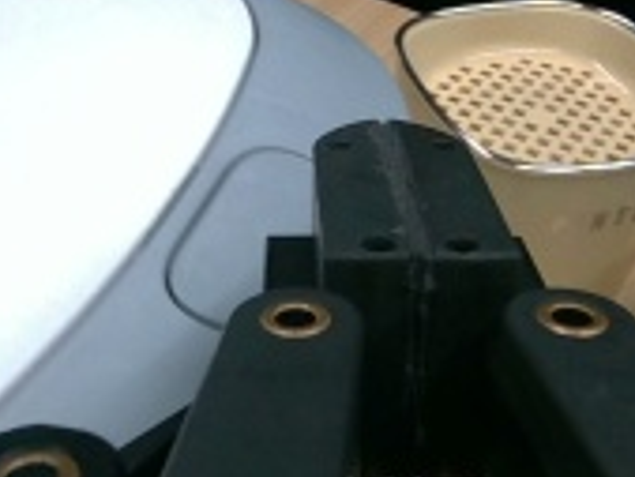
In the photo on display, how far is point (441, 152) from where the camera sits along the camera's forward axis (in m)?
0.115

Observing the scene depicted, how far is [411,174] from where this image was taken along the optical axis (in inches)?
4.14

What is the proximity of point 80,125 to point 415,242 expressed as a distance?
0.263ft

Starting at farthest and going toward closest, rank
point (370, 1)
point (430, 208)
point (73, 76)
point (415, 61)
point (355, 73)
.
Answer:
point (370, 1), point (415, 61), point (355, 73), point (73, 76), point (430, 208)

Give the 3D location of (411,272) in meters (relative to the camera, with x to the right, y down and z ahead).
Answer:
(0.010, 0.003, 0.085)

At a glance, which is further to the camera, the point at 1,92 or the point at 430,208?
the point at 1,92

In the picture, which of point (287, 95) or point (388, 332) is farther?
point (287, 95)

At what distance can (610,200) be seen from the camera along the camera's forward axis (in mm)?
362

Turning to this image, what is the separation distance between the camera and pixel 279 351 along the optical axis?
7.3 centimetres

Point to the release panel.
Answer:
(257, 238)

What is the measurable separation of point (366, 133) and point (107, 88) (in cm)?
5.7

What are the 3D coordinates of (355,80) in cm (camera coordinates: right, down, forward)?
(0.8, -3.4, 17.2)

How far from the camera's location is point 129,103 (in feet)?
0.494

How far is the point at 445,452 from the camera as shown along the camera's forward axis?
3.56 inches

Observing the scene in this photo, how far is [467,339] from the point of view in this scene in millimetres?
87

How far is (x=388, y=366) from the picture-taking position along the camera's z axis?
0.288 ft

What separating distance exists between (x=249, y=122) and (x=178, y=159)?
0.018 m
